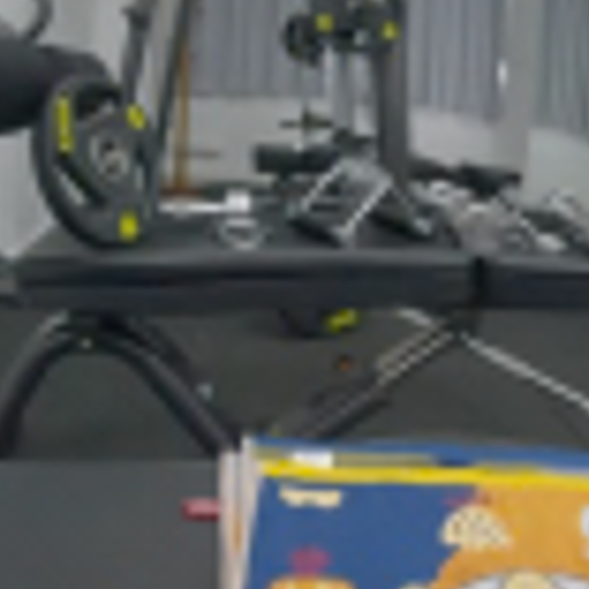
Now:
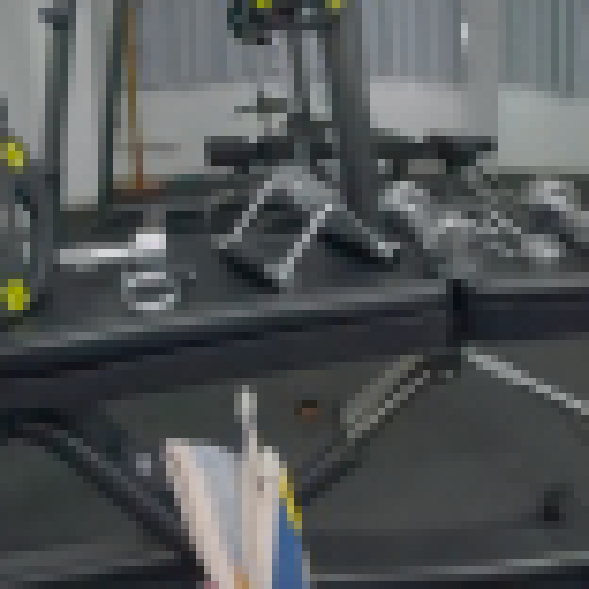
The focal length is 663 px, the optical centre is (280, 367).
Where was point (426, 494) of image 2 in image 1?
hidden
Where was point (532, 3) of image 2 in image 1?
[569, 50]
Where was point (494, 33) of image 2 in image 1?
[531, 75]
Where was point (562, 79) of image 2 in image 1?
out of view
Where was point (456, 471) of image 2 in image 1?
hidden
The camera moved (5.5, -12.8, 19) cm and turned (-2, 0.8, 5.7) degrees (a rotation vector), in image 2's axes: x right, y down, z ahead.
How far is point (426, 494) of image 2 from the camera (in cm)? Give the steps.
Match in image 1: hidden, so can't triangulate
Depth ≈ 139.3 cm
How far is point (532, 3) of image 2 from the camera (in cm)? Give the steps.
Match in image 1: (569, 50)
Lens distortion: too large to triangulate
Depth ≈ 424.5 cm
